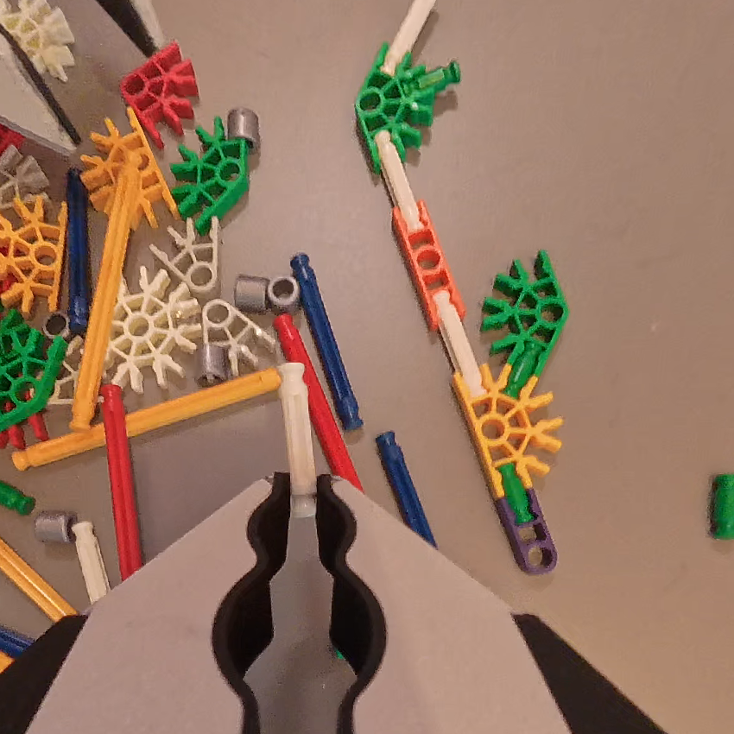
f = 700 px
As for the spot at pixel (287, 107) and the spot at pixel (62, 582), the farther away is the spot at pixel (287, 107).
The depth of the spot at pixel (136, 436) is 206 millimeters.
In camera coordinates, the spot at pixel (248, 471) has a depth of 203 millimeters.
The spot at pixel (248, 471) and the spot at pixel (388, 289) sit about 69 millimeters from each other.
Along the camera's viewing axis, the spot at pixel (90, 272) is 217 millimeters out.
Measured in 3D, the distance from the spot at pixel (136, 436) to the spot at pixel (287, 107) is 115 millimeters.
